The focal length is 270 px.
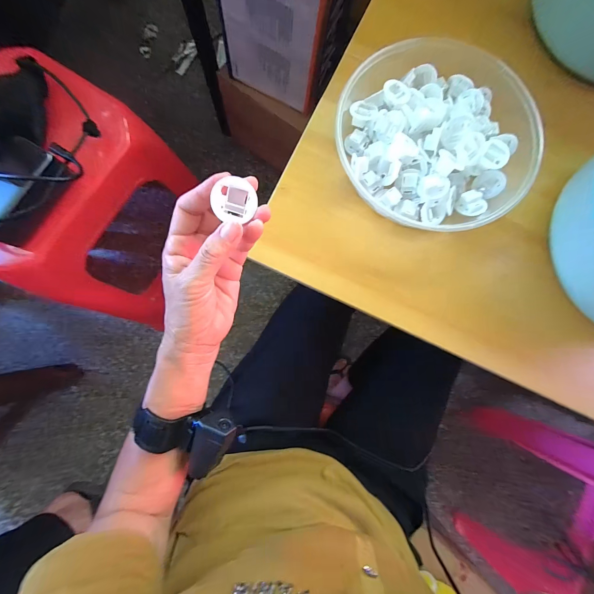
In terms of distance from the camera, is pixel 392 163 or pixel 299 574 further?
pixel 392 163

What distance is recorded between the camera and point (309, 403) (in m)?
0.445

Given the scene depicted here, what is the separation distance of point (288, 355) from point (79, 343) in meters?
0.723

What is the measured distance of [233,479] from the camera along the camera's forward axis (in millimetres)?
333

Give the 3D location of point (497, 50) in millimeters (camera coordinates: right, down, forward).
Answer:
(309, -381, 414)

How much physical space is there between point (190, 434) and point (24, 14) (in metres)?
0.853

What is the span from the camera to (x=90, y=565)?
0.557 feet

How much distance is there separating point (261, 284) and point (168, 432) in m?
0.613

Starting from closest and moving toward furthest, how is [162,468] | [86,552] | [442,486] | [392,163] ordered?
1. [86,552]
2. [162,468]
3. [392,163]
4. [442,486]

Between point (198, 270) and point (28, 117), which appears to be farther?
point (28, 117)

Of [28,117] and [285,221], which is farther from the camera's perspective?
[28,117]

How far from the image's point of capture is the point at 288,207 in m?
0.325

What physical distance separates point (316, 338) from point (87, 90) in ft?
1.708

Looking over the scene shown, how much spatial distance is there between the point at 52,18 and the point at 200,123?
0.372 metres

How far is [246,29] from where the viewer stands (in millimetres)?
530

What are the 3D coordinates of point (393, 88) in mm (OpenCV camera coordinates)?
(114, -246, 317)

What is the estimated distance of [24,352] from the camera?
0.775 meters

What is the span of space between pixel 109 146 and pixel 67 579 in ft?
1.581

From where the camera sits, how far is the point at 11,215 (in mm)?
334

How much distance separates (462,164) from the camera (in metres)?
0.297

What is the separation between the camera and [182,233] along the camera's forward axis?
0.220 metres

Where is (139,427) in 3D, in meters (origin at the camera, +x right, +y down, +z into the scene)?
(-0.147, 0.122, 0.251)

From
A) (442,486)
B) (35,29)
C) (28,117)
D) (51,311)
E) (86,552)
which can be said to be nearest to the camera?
(86,552)
